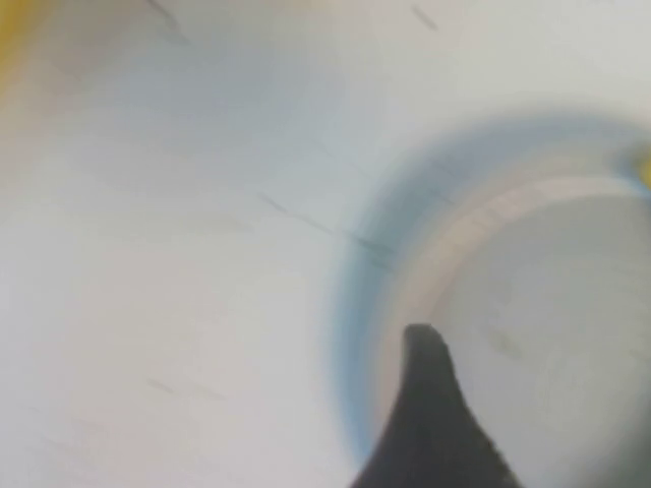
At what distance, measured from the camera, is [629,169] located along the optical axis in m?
0.239

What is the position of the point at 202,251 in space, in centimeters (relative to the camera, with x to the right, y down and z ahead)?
(-5.0, -0.2, 25.8)

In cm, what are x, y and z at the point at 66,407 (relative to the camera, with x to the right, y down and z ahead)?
(-10.9, 6.4, 26.5)

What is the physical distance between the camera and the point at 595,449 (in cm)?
24.4

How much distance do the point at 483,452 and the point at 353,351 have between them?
0.179 meters

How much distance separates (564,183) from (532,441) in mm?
103

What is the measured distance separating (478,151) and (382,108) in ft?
0.136

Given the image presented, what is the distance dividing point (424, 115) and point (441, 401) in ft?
0.584

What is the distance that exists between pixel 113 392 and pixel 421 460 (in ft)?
0.718

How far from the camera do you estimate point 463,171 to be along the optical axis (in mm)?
245

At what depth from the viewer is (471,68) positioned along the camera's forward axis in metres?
0.243

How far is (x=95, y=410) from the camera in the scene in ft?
0.865

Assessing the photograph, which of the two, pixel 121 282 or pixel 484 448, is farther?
pixel 121 282

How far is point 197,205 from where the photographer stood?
0.257 metres

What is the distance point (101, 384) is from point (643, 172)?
0.234m

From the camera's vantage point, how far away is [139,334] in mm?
260

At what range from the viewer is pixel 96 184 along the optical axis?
259 millimetres

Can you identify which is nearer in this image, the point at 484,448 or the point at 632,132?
the point at 484,448

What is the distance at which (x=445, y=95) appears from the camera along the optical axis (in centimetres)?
24.4

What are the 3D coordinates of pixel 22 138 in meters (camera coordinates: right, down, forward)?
(-0.125, -0.049, 0.259)

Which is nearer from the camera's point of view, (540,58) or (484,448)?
(484,448)
